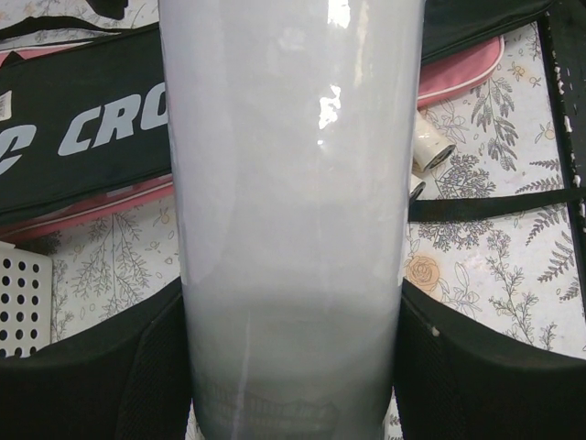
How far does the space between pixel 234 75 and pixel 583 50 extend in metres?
0.382

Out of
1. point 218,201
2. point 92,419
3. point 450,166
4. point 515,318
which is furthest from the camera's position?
point 450,166

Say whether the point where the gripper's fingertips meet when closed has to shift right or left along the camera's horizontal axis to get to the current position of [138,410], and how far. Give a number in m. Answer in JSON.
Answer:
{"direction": "left", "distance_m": 0.033}

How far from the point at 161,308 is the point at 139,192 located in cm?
29.5

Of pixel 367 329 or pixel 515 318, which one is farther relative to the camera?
pixel 515 318

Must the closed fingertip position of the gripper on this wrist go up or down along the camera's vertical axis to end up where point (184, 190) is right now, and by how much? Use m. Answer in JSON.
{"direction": "up", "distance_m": 0.027}

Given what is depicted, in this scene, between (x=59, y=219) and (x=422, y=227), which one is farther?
(x=59, y=219)

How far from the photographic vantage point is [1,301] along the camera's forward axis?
0.328 meters

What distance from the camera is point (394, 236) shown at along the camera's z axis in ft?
0.309

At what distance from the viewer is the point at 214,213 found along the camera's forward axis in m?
0.086

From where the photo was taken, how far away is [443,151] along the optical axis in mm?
302

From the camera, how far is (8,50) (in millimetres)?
450

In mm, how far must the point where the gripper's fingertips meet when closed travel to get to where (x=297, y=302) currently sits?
62

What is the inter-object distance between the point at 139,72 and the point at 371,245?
0.379 m

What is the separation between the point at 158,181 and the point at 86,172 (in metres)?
0.060

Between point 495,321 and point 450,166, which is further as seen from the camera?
point 450,166

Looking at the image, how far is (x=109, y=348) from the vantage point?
0.241 ft

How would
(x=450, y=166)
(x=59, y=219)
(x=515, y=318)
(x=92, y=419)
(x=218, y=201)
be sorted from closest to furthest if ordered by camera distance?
(x=92, y=419) → (x=218, y=201) → (x=515, y=318) → (x=450, y=166) → (x=59, y=219)

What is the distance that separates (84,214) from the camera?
382mm

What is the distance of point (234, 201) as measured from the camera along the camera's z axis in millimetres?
83

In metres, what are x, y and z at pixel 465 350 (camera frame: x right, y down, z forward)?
(0.032, 0.025, 0.073)

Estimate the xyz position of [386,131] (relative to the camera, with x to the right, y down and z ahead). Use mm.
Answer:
(20, -19, 85)

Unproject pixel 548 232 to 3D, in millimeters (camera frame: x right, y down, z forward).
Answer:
(202, 10, 303)

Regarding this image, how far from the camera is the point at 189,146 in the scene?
85 millimetres

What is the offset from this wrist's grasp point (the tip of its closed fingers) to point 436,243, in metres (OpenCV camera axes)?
(0.117, -0.001, 0.171)

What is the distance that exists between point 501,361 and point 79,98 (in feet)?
1.457

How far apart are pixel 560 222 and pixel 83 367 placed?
344mm
